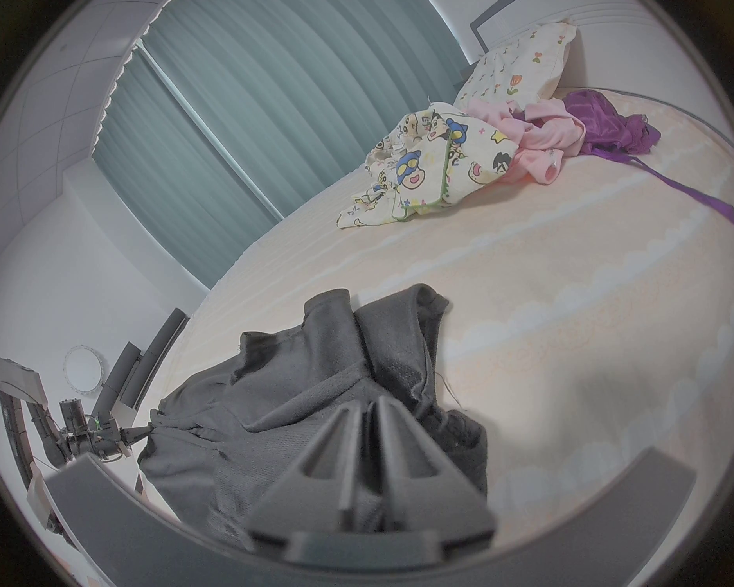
the point at x=476, y=318 observed depth: 112 millimeters
the point at x=317, y=268 observed depth: 298 millimeters
the point at x=491, y=194 observed depth: 186 millimeters
the point at x=206, y=227 observed depth: 1611 millimeters
the point at x=220, y=206 observed depth: 1484 millimeters
the point at x=299, y=112 observed depth: 1050 millimeters
